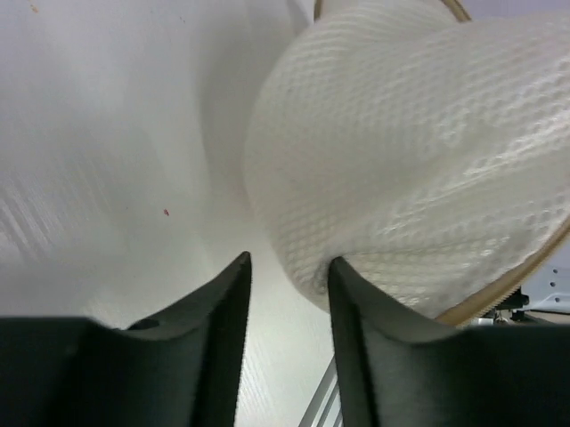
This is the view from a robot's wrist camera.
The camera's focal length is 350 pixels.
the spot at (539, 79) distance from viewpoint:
11 cm.
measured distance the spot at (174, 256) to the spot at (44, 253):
6 cm.
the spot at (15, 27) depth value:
12 cm.
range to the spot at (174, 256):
18 cm.
